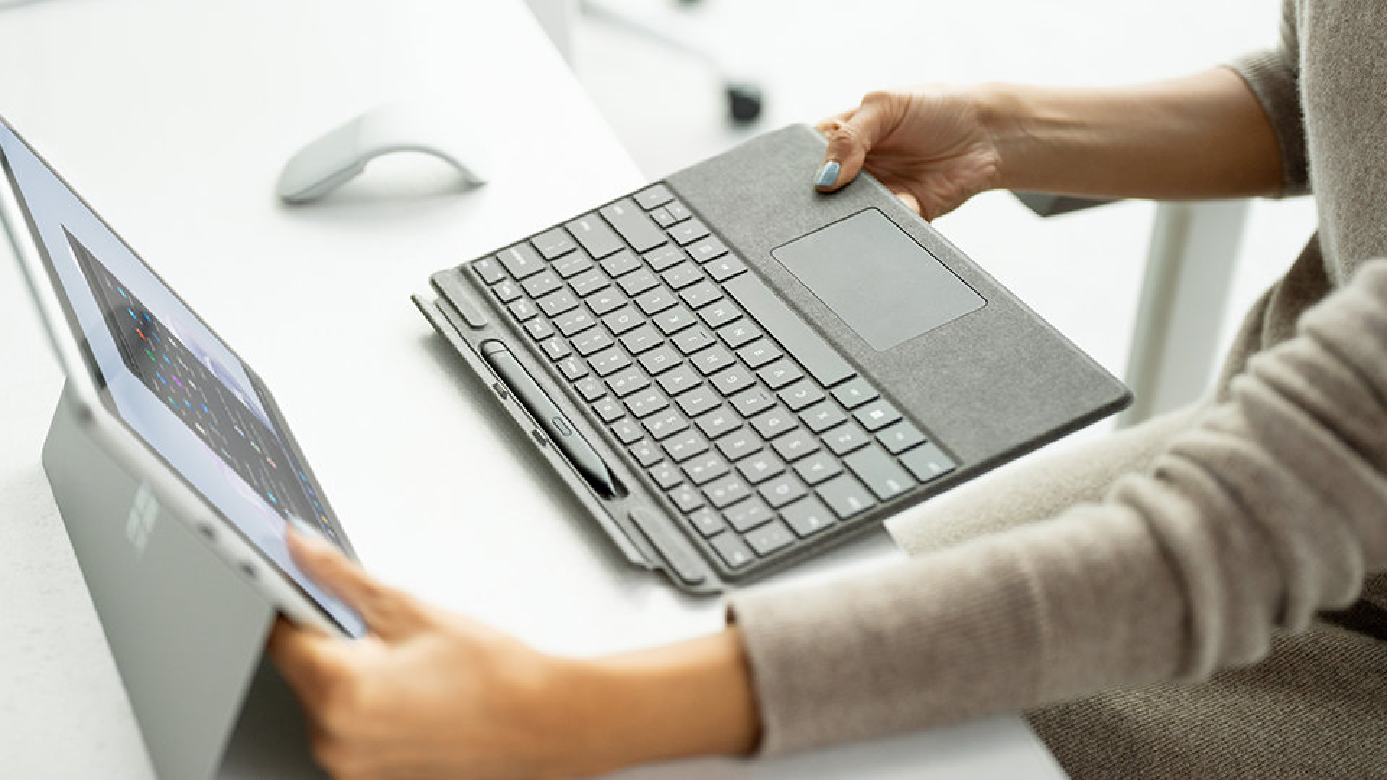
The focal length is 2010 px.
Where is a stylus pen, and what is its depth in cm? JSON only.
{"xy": [549, 418], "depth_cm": 97.5}
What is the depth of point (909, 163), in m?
1.256
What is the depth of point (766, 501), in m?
0.920
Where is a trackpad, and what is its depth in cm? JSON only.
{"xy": [877, 278], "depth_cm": 102.4}
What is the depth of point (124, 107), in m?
1.208
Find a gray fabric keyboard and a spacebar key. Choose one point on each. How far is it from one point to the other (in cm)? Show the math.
Gray fabric keyboard: at (710, 380), depth: about 98.5 cm
Spacebar key: at (789, 330), depth: about 100.4 cm
Gap across the image: about 4.7 cm
Depth gap = 100.4 - 98.5 = 1.9 cm
Straight-line distance = sqrt(gap across the image^2 + depth gap^2) = sqrt(4.7^2 + 1.9^2) = 5.1 cm
